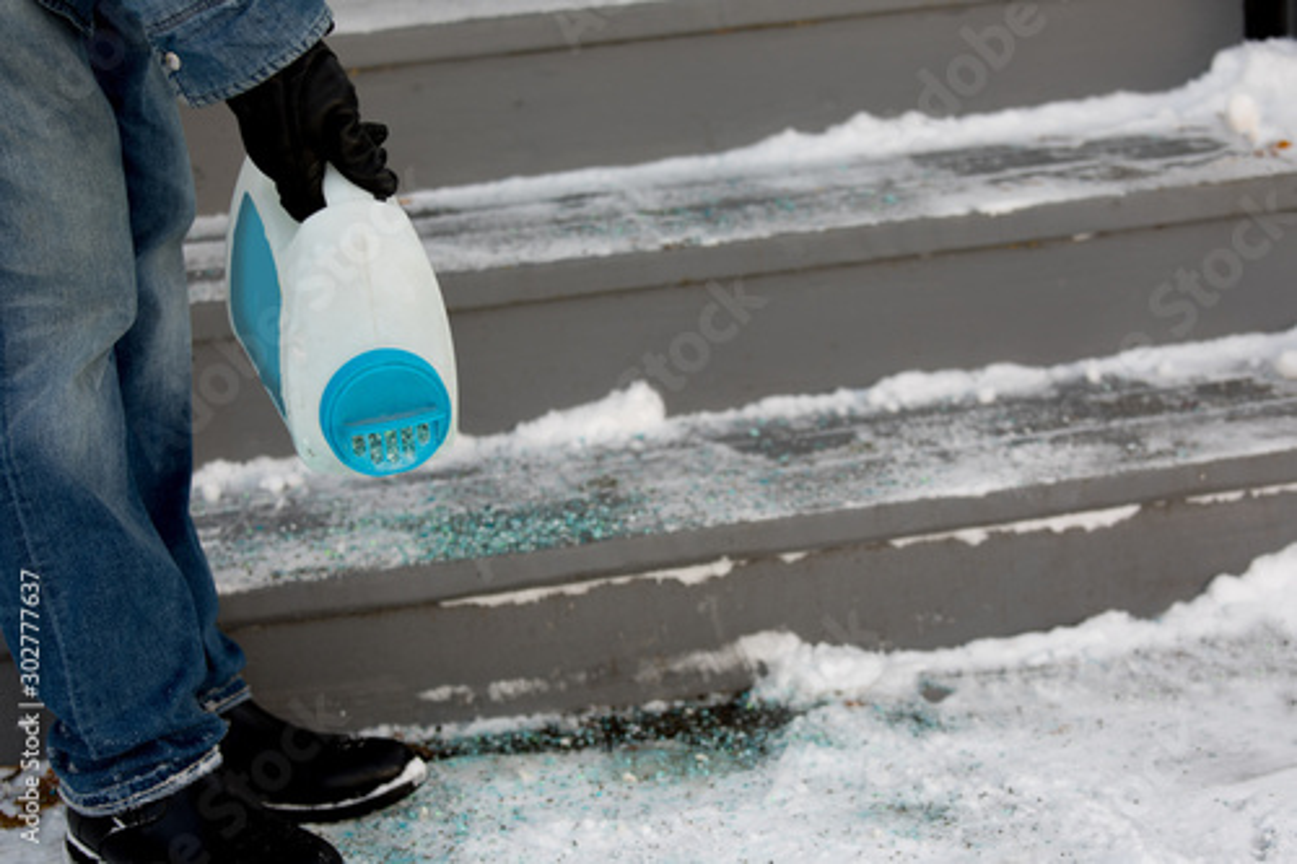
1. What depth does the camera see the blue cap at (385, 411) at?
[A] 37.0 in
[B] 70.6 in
B
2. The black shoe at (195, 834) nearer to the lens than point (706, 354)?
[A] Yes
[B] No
A
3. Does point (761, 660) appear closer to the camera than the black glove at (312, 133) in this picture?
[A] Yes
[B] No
B
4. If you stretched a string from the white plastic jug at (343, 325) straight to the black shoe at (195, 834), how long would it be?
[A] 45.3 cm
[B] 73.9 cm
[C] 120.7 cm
A
